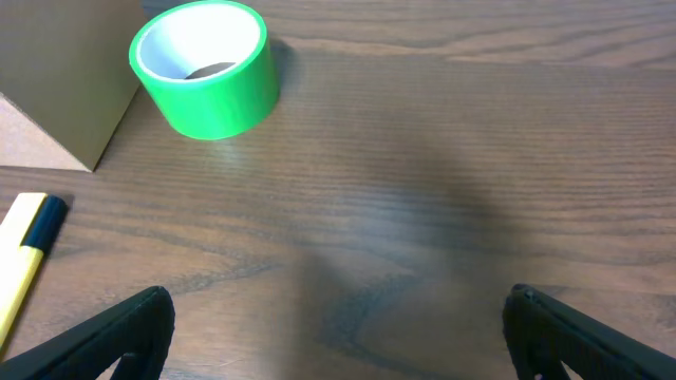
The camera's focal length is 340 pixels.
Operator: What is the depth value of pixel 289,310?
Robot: approximately 181 millimeters
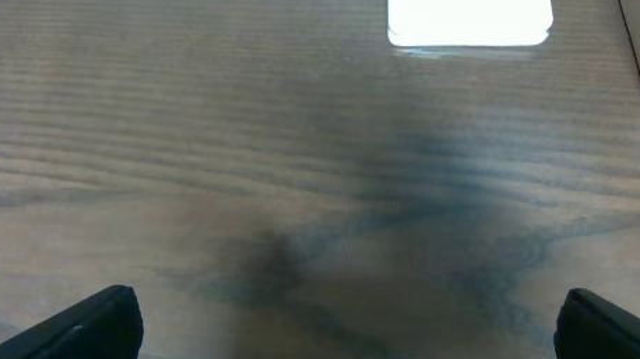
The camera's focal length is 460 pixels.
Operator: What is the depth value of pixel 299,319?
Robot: approximately 183 millimeters
